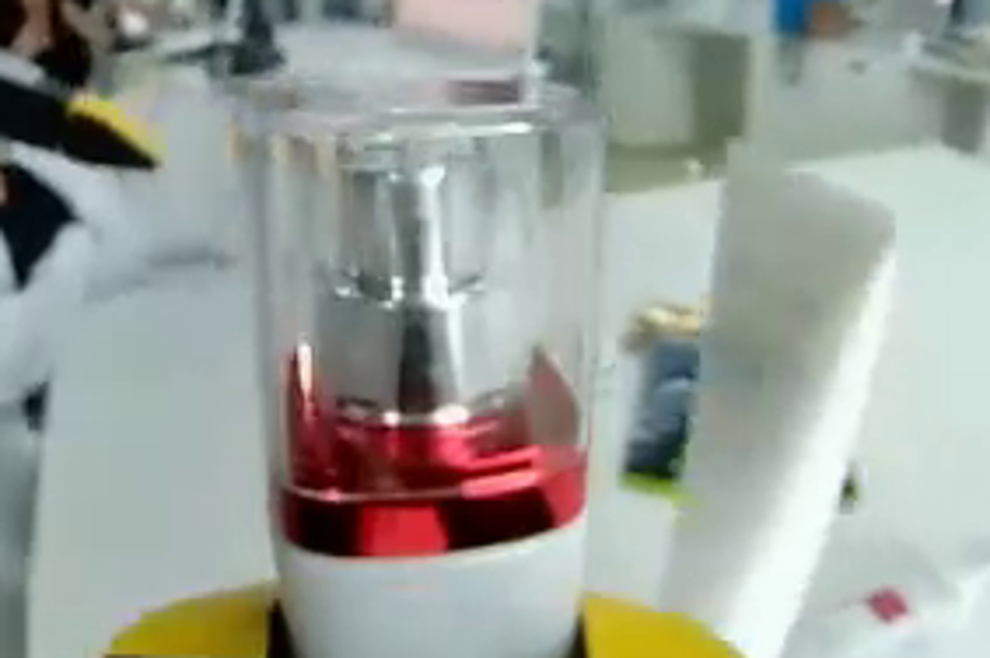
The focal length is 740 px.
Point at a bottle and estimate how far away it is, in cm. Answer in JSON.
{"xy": [428, 211], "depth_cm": 6.9}
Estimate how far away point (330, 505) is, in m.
0.077
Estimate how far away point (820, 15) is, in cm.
261.2
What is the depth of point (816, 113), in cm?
253.6
